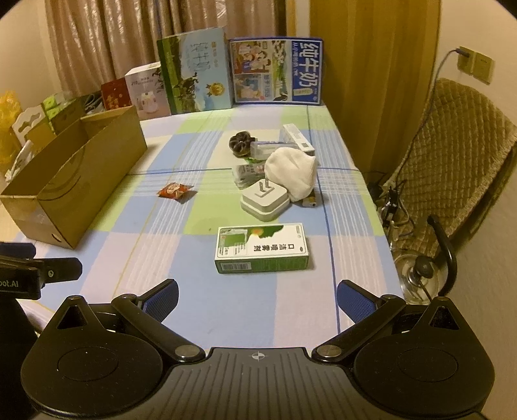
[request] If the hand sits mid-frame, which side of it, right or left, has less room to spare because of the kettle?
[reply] Right.
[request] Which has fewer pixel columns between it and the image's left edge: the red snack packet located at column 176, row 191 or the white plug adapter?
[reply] The red snack packet.
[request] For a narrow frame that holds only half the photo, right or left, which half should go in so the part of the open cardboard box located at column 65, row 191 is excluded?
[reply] Right.
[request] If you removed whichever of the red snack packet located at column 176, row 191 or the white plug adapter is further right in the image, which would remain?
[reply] The red snack packet.
